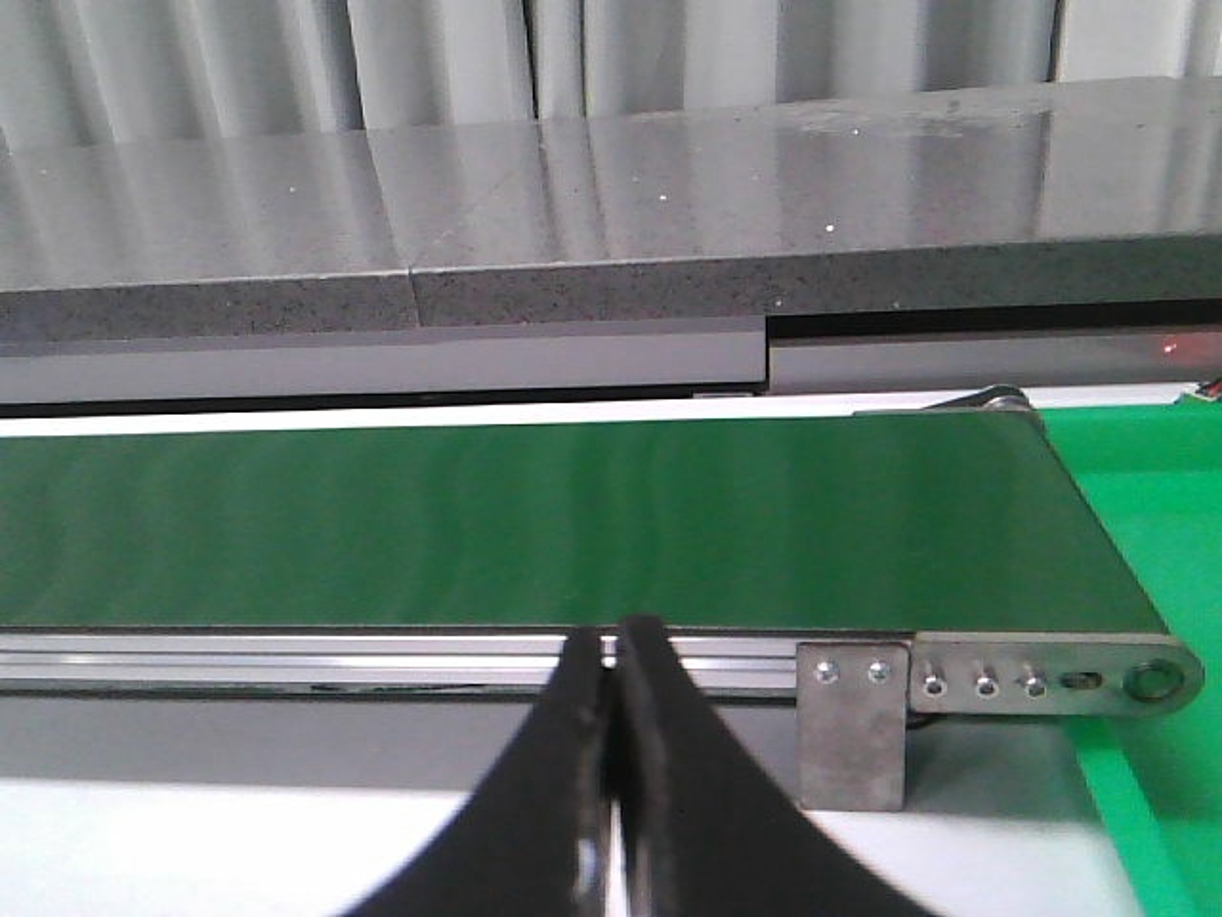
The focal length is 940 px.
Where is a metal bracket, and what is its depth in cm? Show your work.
Pixel: (850, 682)
Endpoints: (799, 725), (905, 725)
Apparent size = 905 - 799 = 106 px
Physical size ≈ 3.3 cm
Distance from the camera = focal length · physical size / apparent size = 940 · 3.3 / 106 = 29.3 cm
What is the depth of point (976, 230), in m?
0.567
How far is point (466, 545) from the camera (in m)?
0.351
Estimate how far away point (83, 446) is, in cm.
45.5
